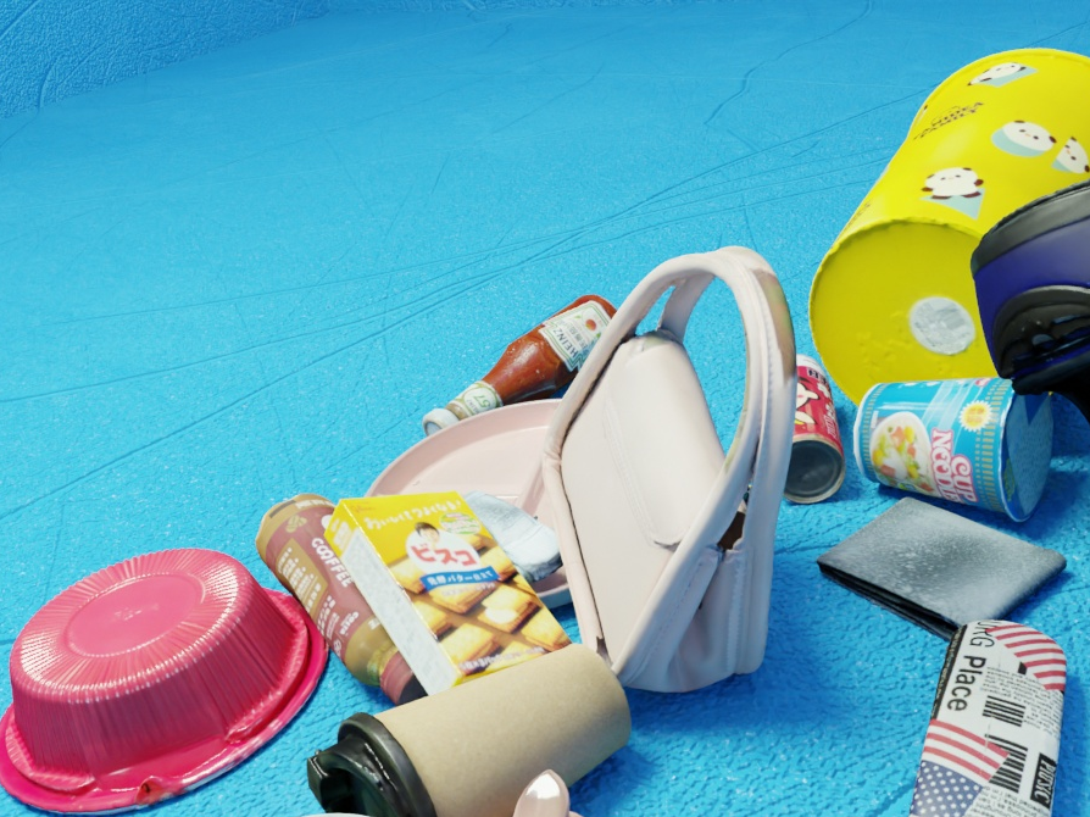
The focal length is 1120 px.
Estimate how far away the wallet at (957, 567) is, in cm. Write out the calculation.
Opposite edges: (817, 562), (1065, 561)
Real size ≈ 15.3 cm
Size in pixels = √((1065 - 817)² + (562 - 561)²) = 248 px
Distance from the camera = focal length × real size / size in pixels = 1120 × 15.3 / 248 = 69.1 cm
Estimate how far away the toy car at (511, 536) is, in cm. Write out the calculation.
Opposite edges: (472, 491), (540, 580)
Real size ≈ 7.1 cm
Size in pixels = √((540 - 472)² + (580 - 491)²) = 112 px
Distance from the camera = focal length × real size / size in pixels = 1120 × 7.1 / 112 = 71.0 cm
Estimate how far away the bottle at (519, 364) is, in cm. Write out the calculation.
Opposite edges: (427, 434), (615, 309)
Real size ≈ 18.8 cm
Size in pixels = √((615 - 427)² + (434 - 309)²) = 226 px
Distance from the camera = focal length × real size / size in pixels = 1120 × 18.8 / 226 = 93.2 cm
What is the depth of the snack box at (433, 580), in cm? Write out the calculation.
Opposite edges: (334, 509), (570, 642)
Real size ≈ 15.6 cm
Size in pixels = √((570 - 334)² + (642 - 509)²) = 271 px
Distance from the camera = focal length × real size / size in pixels = 1120 × 15.6 / 271 = 64.5 cm
